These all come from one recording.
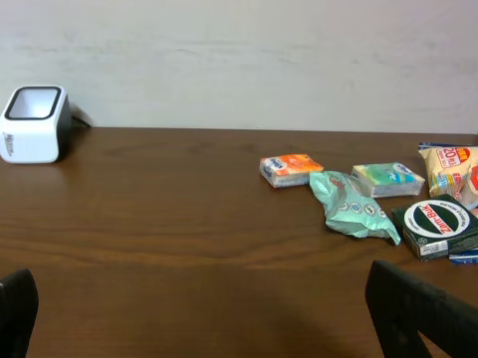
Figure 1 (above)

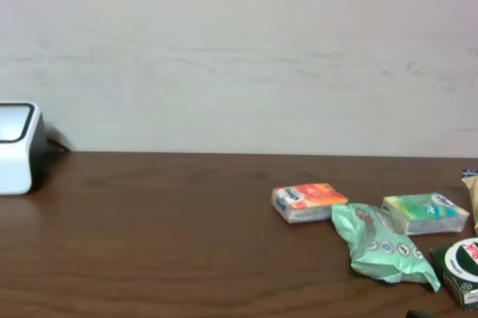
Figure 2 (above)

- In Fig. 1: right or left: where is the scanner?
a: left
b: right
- a
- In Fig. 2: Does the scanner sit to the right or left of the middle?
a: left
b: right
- a
